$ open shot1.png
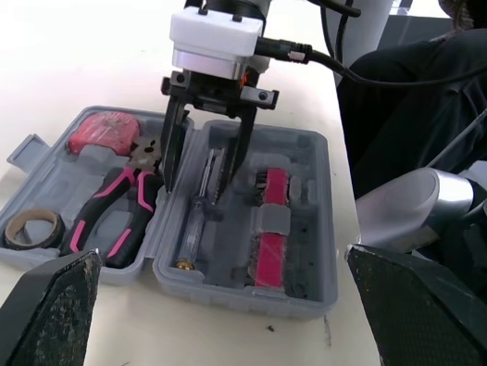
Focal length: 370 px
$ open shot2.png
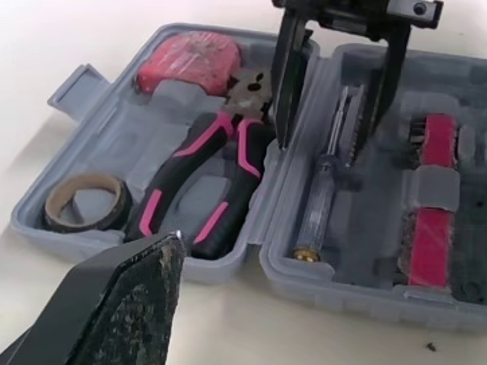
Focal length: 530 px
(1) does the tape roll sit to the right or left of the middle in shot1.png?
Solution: left
